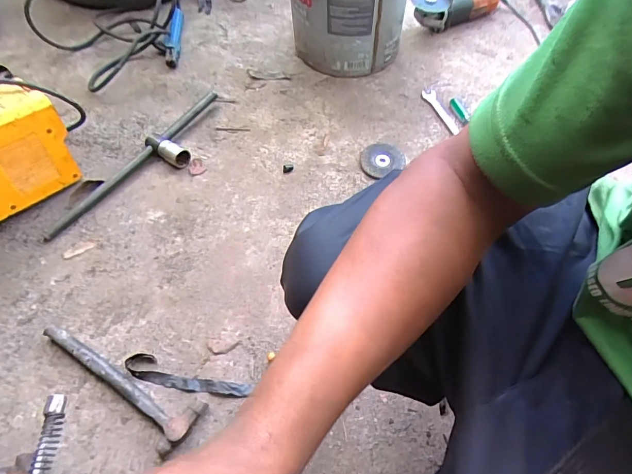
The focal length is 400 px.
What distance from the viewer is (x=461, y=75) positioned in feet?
3.240

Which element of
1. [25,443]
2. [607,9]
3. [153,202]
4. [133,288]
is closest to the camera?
[607,9]

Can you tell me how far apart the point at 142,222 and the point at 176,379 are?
323 millimetres

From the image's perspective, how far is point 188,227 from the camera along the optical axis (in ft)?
2.640

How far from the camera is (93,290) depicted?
73.5 cm

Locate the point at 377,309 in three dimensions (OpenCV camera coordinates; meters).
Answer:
(0.037, 0.043, 0.231)

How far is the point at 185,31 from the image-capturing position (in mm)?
1145

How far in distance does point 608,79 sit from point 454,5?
961mm

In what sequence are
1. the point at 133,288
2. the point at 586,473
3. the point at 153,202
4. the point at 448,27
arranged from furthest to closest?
the point at 448,27
the point at 153,202
the point at 133,288
the point at 586,473

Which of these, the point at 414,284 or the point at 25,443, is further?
the point at 25,443

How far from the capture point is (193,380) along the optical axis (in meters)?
0.649

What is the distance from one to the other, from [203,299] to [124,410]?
0.201m

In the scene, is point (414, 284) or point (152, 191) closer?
point (414, 284)

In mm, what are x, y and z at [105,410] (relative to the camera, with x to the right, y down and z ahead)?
(-317, 265, 632)

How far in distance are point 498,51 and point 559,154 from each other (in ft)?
3.198

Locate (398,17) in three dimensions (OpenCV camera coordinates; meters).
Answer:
(0.189, -0.495, 0.900)

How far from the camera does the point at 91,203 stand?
0.823 metres

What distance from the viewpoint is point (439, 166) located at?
25.8 centimetres

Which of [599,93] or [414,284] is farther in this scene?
[414,284]

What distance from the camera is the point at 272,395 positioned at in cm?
20.5

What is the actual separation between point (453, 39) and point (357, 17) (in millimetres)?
338

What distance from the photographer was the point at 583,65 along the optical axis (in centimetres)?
19.1

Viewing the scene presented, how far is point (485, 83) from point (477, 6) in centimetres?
21.8
